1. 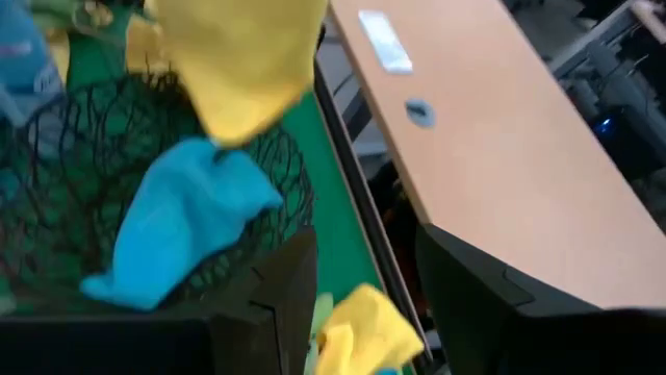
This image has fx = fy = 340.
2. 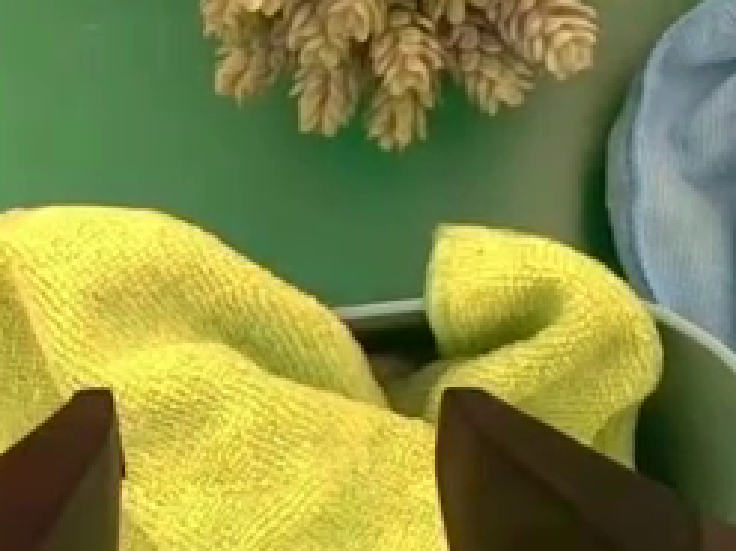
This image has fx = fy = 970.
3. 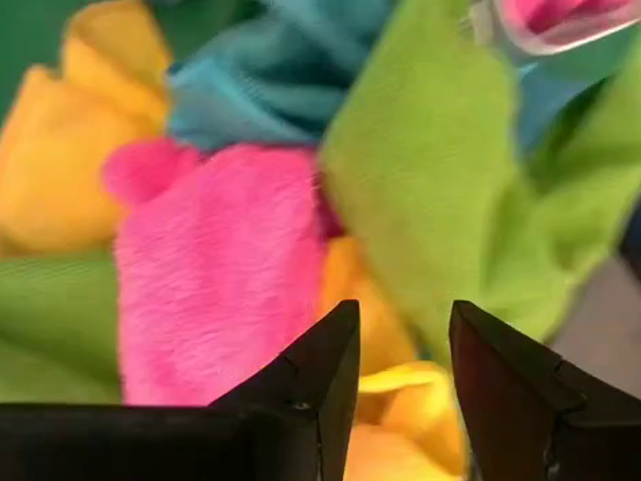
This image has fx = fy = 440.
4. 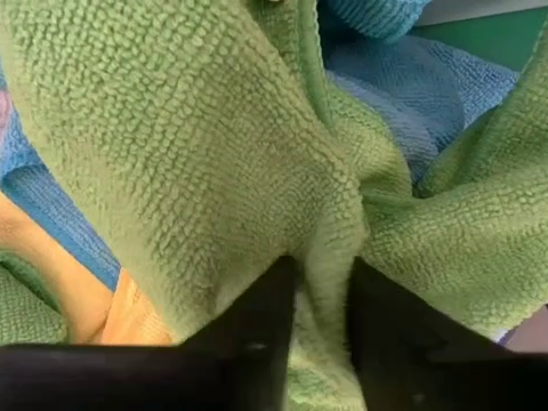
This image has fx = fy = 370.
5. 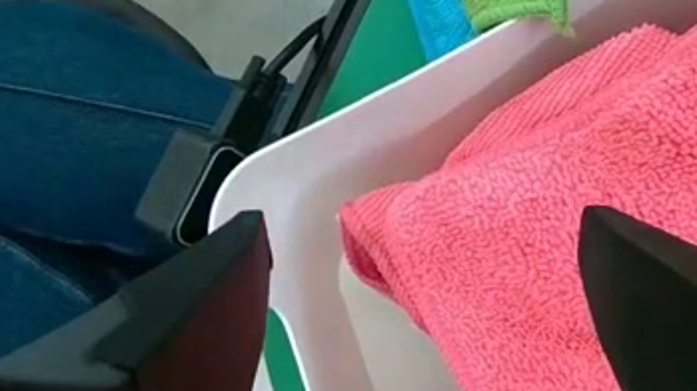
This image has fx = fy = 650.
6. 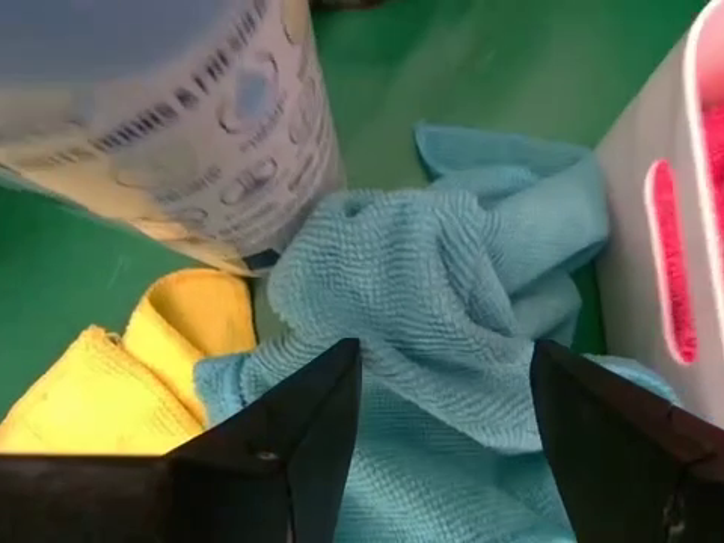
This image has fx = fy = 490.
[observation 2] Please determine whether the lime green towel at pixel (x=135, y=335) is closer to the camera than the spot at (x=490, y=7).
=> yes
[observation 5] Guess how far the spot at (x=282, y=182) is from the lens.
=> 211mm
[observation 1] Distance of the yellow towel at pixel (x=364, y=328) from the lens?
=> 406mm
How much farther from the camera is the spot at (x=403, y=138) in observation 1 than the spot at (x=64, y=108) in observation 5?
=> 195mm
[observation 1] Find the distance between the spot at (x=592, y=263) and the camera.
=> 713mm
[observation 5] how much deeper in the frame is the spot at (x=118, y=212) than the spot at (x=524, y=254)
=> 301mm
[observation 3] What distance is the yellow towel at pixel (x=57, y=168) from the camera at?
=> 211mm
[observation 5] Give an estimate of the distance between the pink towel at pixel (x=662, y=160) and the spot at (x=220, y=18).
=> 1486mm
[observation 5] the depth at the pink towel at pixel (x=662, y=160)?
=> 167mm
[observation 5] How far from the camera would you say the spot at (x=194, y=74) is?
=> 495mm
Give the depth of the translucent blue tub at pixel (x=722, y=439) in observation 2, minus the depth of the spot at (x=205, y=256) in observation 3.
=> 61mm
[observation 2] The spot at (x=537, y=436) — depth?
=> 92mm
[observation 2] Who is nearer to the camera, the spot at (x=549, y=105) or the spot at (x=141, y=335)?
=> the spot at (x=141, y=335)
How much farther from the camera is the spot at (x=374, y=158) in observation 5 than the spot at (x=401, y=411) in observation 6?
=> 71mm
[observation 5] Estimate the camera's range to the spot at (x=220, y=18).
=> 1539mm
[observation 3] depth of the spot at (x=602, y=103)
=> 196mm
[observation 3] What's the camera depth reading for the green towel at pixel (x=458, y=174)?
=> 154mm
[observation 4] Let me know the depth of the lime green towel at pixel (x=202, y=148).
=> 84mm
